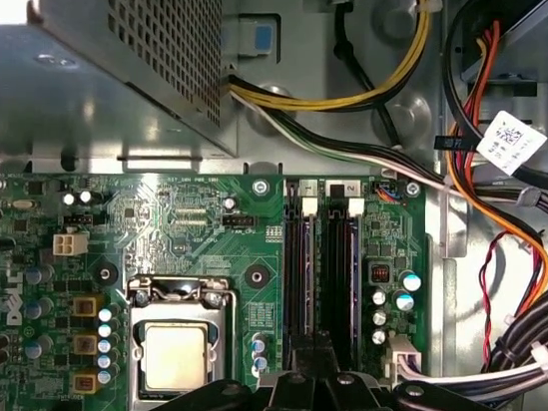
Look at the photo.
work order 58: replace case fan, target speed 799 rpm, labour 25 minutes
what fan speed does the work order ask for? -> 799 rpm
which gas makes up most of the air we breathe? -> nitrogen
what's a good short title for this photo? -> inside an opened desktop computer
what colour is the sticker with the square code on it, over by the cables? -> white
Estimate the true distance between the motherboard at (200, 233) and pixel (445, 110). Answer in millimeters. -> Approximately 133 mm.
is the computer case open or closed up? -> it's open, so you can see the parts inside.
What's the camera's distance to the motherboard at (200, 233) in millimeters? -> Approximately 193 mm.
